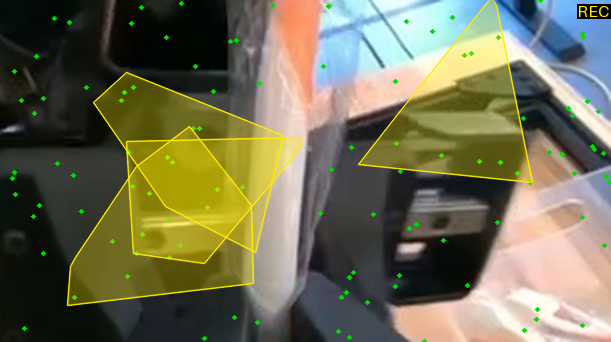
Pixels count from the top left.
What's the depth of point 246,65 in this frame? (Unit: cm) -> 9.2 centimeters
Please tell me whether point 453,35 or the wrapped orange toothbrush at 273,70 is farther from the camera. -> point 453,35
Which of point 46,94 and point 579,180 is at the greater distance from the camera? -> point 579,180
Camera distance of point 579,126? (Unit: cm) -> 55.9 centimeters
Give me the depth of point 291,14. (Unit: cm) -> 9.2 centimeters
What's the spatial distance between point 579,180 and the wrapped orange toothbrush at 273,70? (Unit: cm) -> 40.0 centimeters
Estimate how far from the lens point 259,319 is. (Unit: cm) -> 9.3 centimeters
